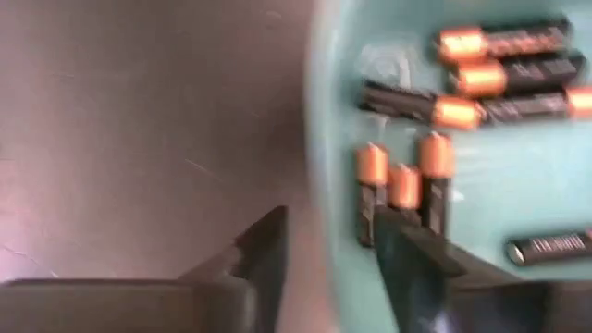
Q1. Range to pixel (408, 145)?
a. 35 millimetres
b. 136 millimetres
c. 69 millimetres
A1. b.

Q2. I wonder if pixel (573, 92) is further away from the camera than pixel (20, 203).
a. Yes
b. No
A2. b.

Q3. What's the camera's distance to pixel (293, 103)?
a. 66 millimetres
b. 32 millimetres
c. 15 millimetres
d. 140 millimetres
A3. d.

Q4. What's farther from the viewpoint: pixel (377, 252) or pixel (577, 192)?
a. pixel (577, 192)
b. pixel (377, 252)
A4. a.

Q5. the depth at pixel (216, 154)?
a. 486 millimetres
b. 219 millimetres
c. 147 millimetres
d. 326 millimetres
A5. c.

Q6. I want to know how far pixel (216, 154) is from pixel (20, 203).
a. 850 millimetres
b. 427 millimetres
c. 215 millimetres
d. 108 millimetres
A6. d.

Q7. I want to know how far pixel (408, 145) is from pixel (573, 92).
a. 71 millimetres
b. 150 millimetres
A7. a.

